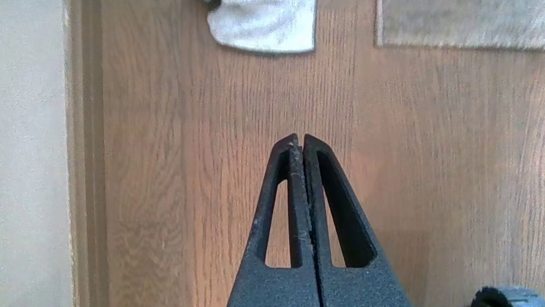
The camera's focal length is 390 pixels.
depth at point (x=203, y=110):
0.57 metres
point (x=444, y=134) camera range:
0.58 metres
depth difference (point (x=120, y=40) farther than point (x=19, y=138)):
0.16 metres
